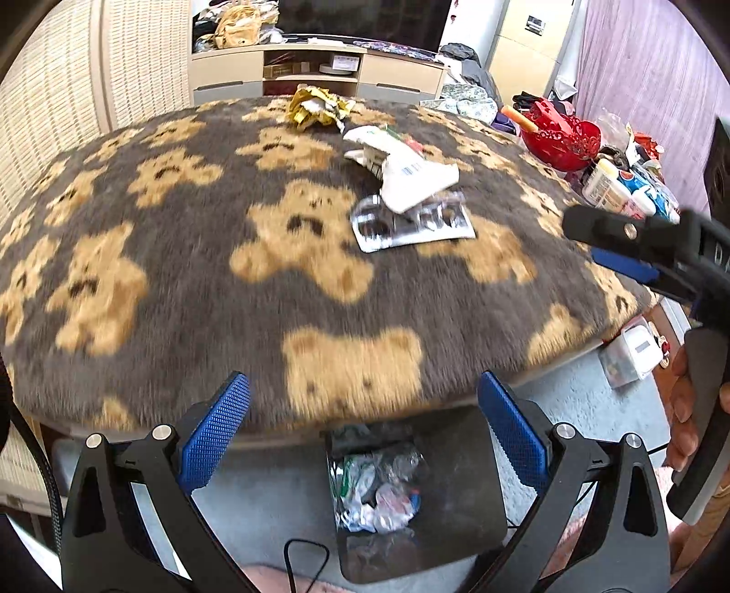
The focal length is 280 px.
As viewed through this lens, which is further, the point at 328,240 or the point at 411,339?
the point at 328,240

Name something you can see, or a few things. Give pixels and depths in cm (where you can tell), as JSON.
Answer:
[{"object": "white box", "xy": [632, 351]}, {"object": "clear blister pack", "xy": [411, 224]}, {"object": "dark bin", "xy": [461, 511], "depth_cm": 28.4}, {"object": "red basket", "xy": [564, 137], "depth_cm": 40.4}, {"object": "bear-print blanket", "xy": [183, 256], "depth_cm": 16.8}, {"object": "white packet", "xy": [411, 176], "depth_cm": 18.2}]

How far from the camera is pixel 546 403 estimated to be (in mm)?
564

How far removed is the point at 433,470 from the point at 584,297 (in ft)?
1.093

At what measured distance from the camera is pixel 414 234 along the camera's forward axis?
0.696 feet

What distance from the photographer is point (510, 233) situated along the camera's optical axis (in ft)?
0.813

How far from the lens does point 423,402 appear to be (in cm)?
15.4

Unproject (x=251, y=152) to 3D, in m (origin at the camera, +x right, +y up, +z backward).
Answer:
(-0.128, 0.159, -0.267)

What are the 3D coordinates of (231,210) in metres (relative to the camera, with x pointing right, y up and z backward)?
(-0.109, 0.068, -0.203)

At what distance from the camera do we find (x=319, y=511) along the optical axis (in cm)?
37.5

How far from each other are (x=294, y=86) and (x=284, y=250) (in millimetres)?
1535

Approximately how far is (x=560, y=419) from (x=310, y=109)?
2.704ft

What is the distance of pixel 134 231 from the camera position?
174 millimetres

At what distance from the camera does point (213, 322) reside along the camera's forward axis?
145 mm

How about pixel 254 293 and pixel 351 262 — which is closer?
pixel 254 293

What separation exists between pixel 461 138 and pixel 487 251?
29.3 centimetres

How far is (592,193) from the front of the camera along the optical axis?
0.412 meters

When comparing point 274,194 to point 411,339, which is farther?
point 274,194
